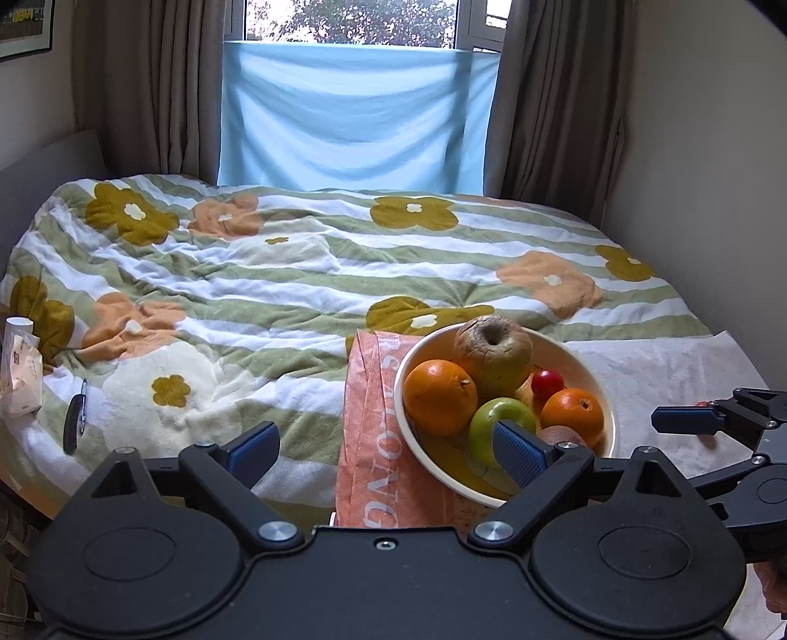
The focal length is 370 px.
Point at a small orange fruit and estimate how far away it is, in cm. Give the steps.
Position in the image: (438, 394)
Edge pixels: (416, 366), (464, 428)
Size in the image = √((464 - 416)² + (428 - 366)²) = 78 px
Real size ≈ 5.9 cm
Distance = focal length · real size / size in the image = 370 · 5.9 / 78 = 28.0 cm
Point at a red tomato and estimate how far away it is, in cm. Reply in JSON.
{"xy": [545, 383], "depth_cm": 31.2}
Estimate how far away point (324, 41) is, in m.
1.06
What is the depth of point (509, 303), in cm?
75.4
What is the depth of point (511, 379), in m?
0.29
